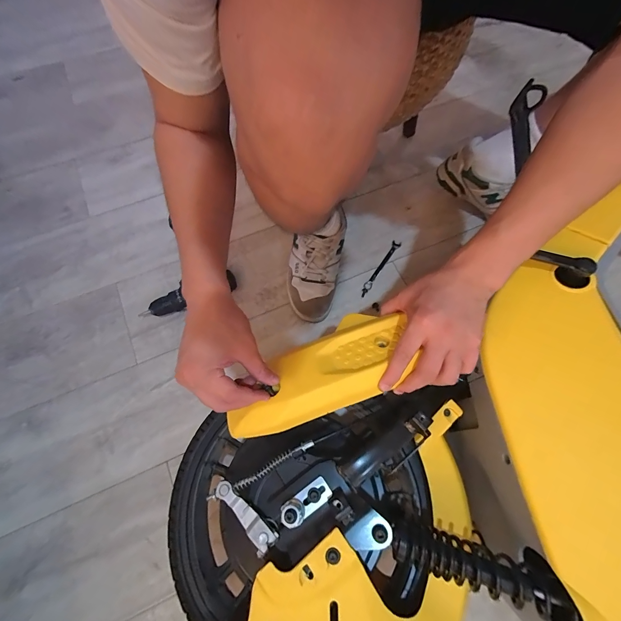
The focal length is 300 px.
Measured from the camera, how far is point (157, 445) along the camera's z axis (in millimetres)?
569

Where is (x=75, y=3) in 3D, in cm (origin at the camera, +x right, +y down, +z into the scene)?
(-82.3, -107.2, 105.1)

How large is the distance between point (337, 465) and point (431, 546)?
15.2 cm

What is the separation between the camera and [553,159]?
280 millimetres

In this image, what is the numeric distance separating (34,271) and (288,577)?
798 millimetres

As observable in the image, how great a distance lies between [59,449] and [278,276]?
537 millimetres

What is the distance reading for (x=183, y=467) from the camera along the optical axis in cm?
44.3

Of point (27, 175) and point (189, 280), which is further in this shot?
point (27, 175)

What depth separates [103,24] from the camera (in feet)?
3.41

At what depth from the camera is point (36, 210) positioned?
74.9cm

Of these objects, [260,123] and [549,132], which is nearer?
[260,123]

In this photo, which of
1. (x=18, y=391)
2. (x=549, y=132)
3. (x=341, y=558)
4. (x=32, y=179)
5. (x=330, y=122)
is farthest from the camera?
(x=32, y=179)

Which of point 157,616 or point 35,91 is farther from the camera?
point 35,91

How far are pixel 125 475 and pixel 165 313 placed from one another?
311 mm

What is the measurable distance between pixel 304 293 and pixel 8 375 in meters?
0.61

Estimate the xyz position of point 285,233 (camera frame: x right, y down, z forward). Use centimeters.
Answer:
(-6.1, -19.2, 74.9)

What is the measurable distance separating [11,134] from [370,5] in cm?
115.8

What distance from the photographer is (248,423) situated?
1.106ft

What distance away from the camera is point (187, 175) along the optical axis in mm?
353

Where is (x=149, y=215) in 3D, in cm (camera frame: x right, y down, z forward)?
(-40.8, -24.1, 76.3)

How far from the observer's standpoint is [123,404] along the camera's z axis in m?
0.59

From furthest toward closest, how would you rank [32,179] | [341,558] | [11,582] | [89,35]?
[89,35], [32,179], [11,582], [341,558]

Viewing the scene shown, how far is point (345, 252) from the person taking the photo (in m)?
0.72
